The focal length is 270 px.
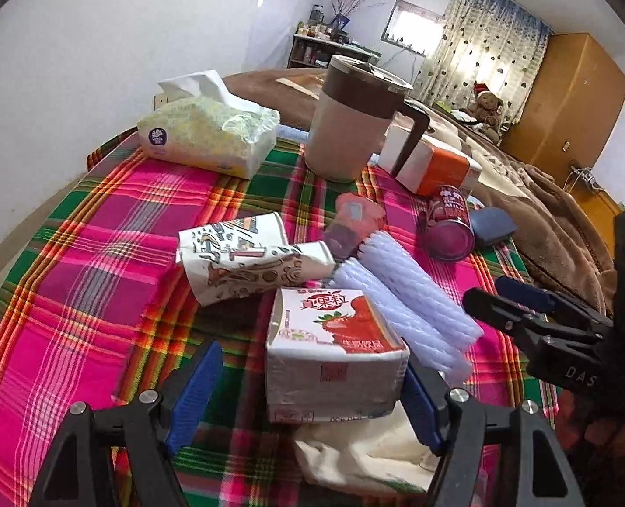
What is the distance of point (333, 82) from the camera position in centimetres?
22.2

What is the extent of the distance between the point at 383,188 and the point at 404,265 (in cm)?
15.9

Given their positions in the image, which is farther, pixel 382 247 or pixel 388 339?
pixel 382 247

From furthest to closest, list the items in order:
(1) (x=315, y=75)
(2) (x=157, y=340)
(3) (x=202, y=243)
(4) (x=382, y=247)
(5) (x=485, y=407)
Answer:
(1) (x=315, y=75), (4) (x=382, y=247), (3) (x=202, y=243), (2) (x=157, y=340), (5) (x=485, y=407)

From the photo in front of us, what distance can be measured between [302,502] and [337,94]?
31.1cm

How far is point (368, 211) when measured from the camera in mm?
208

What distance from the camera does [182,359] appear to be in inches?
5.01

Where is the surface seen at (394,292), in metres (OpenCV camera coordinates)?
(0.056, 0.026, 0.177)

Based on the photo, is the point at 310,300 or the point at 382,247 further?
the point at 382,247

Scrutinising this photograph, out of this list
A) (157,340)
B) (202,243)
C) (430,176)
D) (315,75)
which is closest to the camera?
(157,340)

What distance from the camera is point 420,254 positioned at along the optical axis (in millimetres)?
250

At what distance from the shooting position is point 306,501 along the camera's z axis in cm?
9.3

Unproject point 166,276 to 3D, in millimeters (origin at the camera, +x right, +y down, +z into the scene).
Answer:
(-96, 14, 159)

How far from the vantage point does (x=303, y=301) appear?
4.95 inches

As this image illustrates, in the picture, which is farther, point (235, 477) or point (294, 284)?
point (294, 284)

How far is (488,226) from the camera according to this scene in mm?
297

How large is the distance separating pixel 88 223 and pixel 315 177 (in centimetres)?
23.3

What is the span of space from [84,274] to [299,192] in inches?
8.05

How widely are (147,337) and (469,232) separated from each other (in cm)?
26.9

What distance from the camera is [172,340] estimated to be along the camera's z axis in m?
0.133

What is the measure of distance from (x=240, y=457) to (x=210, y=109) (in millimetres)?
276

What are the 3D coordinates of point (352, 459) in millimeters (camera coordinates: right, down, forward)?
(19, 93, 95)

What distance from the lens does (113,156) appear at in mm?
237
